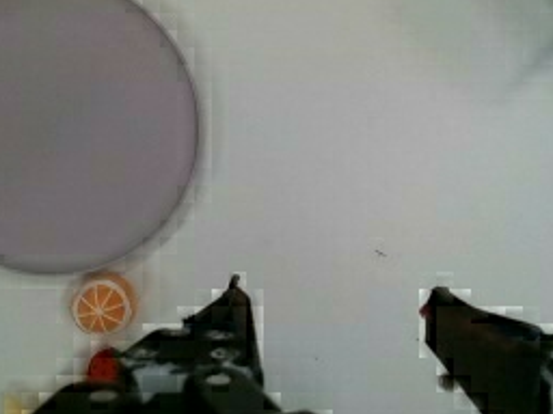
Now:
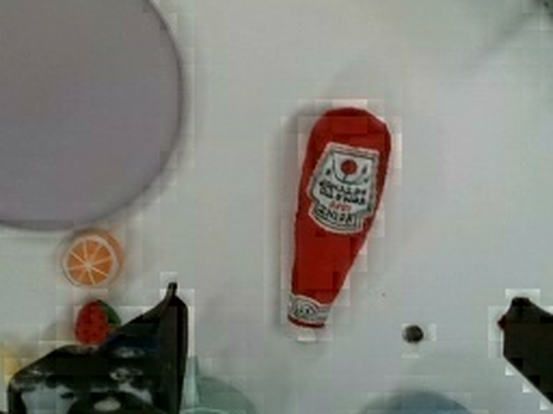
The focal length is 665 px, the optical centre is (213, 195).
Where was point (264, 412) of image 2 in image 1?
hidden
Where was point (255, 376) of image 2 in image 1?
hidden
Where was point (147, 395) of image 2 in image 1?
on the gripper
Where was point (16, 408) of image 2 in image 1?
on the gripper
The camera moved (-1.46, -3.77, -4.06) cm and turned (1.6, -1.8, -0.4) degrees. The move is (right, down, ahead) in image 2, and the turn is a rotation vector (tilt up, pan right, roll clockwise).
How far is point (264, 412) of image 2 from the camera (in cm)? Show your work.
Match in image 1: hidden, so can't triangulate
Depth by eye ~ 57.4 cm
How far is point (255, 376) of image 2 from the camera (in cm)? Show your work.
Match in image 1: hidden, so can't triangulate
Depth by eye ~ 57.5 cm
